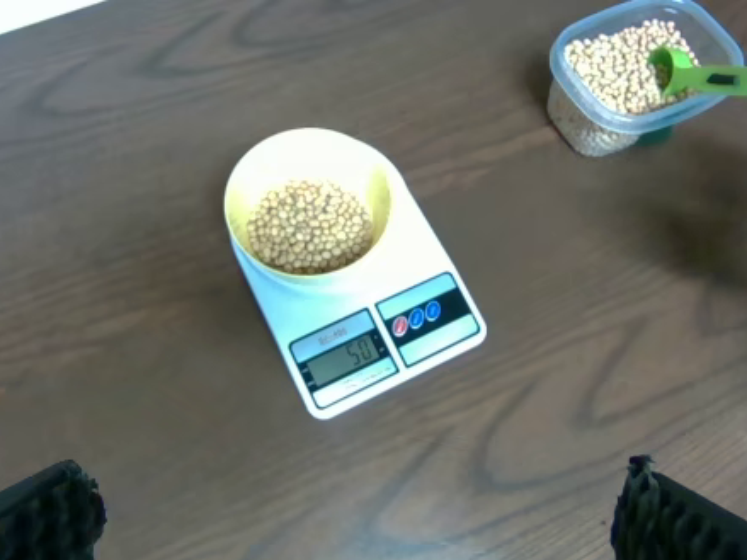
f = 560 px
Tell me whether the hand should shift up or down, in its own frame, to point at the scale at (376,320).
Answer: down
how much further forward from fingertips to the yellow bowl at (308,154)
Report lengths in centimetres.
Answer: approximately 35.6 cm
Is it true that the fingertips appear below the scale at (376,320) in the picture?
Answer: yes
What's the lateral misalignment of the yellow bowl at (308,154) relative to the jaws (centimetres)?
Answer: 4.1 cm to the left
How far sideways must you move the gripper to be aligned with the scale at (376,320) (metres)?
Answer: 0.011 m to the right
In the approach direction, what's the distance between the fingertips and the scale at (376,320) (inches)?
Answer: approximately 12.0 in
